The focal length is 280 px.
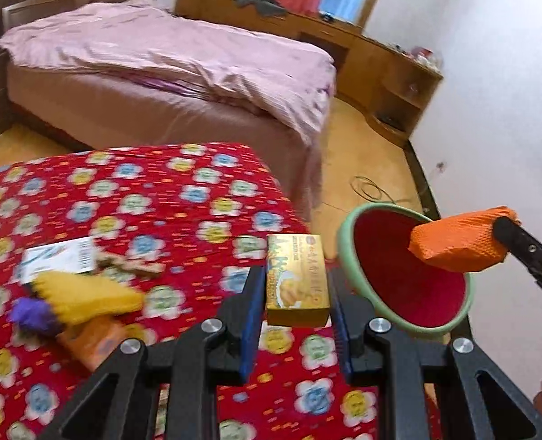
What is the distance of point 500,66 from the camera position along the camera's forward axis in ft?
3.303

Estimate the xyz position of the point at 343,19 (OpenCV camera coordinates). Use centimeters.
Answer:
(85.4, -251.5, 270.2)

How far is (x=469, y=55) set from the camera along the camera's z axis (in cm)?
138.9

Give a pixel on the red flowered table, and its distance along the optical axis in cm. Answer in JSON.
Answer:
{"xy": [133, 198], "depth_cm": 33.6}

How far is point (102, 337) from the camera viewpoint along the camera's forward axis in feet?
0.550

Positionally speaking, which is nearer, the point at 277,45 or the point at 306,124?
the point at 306,124

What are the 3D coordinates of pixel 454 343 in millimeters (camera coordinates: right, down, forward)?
(51, 37, 60)

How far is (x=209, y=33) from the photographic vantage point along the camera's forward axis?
1562 millimetres

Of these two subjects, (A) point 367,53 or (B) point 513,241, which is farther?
(A) point 367,53

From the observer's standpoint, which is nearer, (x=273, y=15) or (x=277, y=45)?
(x=277, y=45)

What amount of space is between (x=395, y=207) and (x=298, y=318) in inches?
15.84

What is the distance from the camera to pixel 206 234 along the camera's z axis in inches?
12.94

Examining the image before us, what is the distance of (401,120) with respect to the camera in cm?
238.9

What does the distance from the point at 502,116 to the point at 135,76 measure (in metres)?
1.737

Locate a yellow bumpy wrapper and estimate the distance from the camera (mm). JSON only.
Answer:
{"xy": [88, 296], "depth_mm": 167}

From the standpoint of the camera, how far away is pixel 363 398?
0.727 ft

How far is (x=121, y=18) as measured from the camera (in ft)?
4.817

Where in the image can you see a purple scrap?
(32,315)

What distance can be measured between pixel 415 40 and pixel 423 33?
0.154m

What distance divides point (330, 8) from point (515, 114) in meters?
2.794

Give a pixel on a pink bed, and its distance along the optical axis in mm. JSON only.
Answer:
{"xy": [159, 68], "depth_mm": 845}

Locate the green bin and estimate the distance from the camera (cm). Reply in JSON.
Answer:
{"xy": [350, 260], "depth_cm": 33.7}

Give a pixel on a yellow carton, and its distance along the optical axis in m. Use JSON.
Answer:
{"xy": [297, 280], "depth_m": 0.113}
